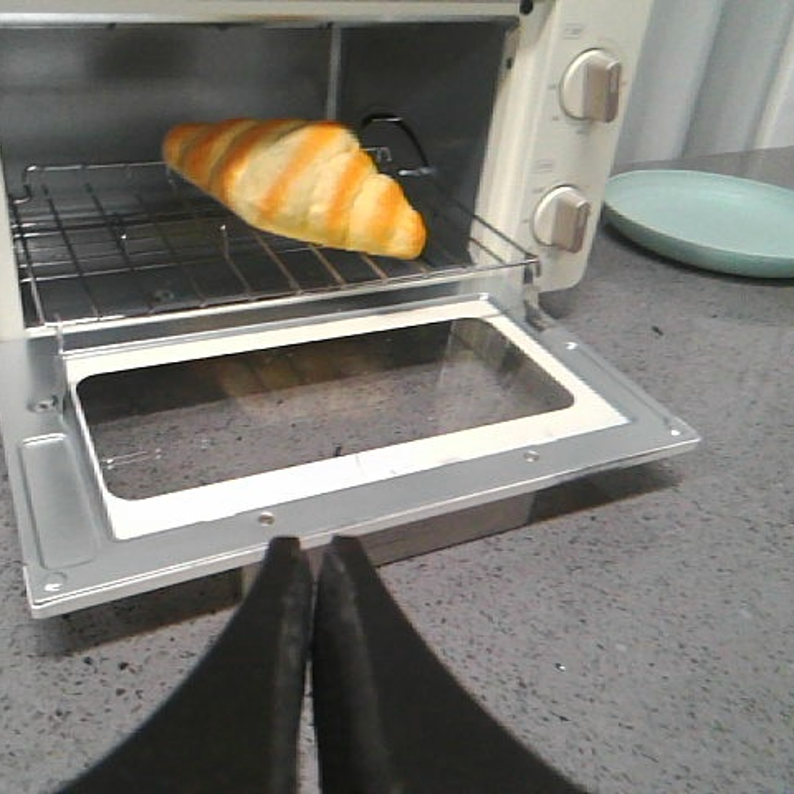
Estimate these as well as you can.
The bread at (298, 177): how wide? It's about 5.9 cm across.
